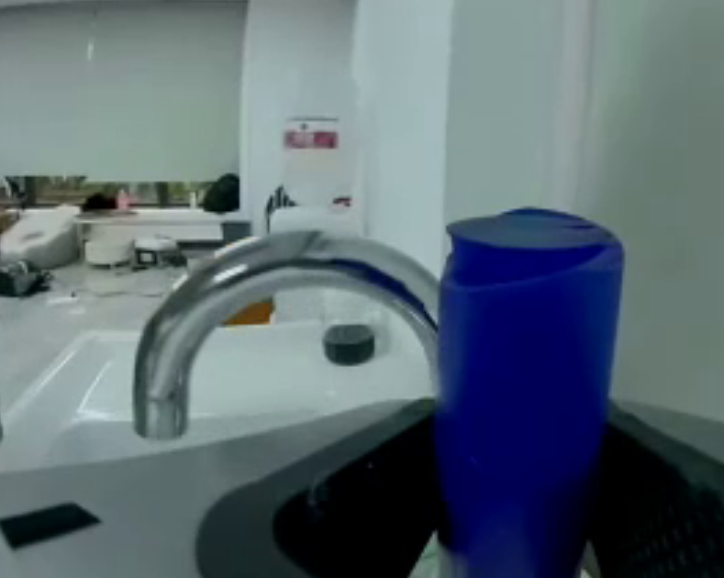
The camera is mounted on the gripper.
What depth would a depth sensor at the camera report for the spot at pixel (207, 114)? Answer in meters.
4.08 metres
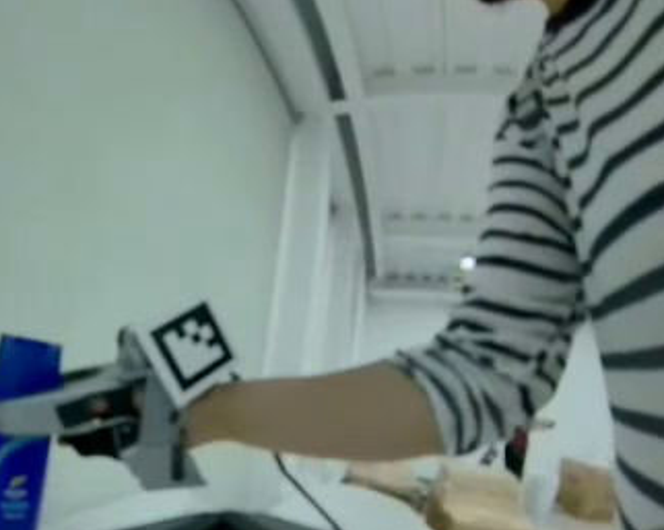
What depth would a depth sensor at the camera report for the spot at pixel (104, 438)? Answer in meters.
0.18 metres
